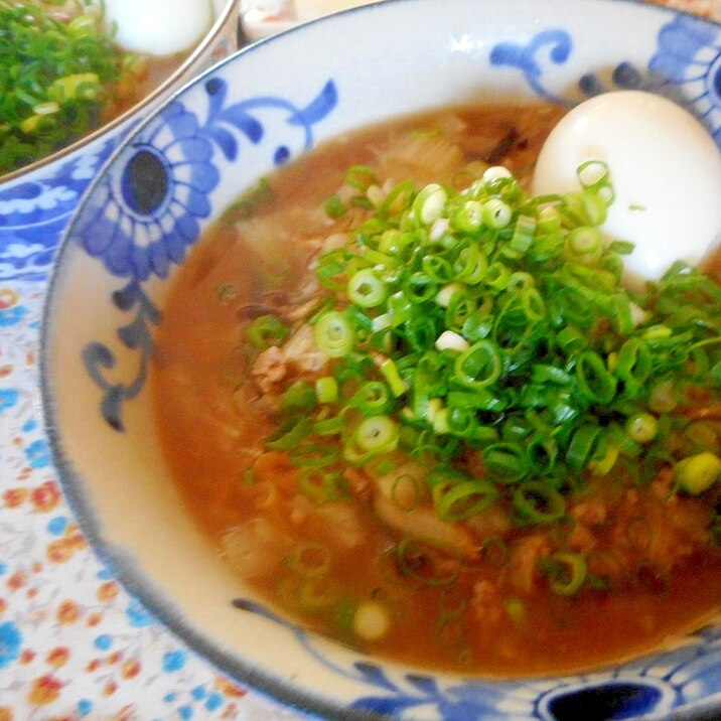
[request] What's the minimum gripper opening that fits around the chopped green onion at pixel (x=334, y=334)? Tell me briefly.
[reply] The width across the chopped green onion at pixel (x=334, y=334) works out to 0.9 cm.
